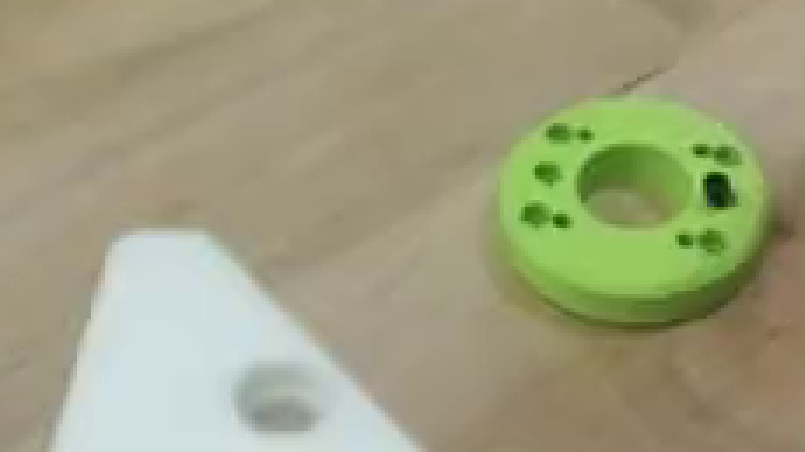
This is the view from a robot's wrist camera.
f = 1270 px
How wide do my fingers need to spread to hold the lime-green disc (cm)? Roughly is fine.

9

